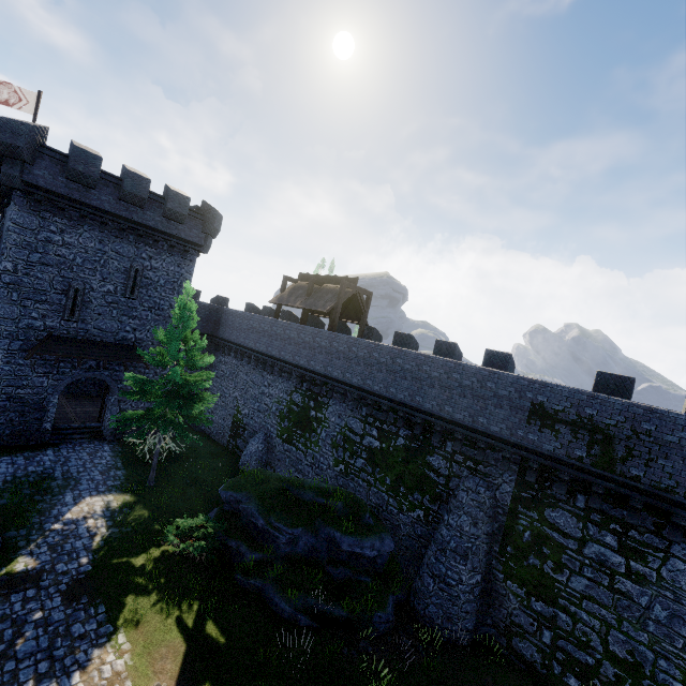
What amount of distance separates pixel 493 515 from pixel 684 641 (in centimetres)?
573

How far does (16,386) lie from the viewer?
19.3 metres

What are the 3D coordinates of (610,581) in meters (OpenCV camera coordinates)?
(8.81, 7.85, 11.30)

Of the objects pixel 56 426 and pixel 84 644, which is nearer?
pixel 84 644

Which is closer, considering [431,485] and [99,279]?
[431,485]

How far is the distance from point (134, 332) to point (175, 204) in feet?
29.4

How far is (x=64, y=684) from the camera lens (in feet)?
28.1

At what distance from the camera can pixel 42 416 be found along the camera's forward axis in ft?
66.5

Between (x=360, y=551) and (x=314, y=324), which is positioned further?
(x=314, y=324)

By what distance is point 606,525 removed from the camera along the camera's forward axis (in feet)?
37.9

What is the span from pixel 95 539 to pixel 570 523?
17.9 meters

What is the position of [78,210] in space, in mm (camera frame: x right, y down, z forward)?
(-15274, -7652, 19828)

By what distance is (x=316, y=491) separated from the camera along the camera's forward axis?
15469mm

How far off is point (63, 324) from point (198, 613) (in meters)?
17.8

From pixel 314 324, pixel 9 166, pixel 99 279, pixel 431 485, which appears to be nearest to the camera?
pixel 431 485

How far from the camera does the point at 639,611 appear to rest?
424 inches

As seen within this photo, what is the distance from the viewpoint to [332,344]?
66.4ft

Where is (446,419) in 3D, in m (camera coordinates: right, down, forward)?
(4.57, 3.38, 15.14)

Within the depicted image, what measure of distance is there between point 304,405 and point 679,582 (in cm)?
1729

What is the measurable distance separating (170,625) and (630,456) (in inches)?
617

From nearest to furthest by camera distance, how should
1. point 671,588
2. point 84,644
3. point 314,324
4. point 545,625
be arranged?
1. point 84,644
2. point 671,588
3. point 545,625
4. point 314,324

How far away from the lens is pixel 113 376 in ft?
74.3

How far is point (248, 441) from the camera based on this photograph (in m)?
25.2
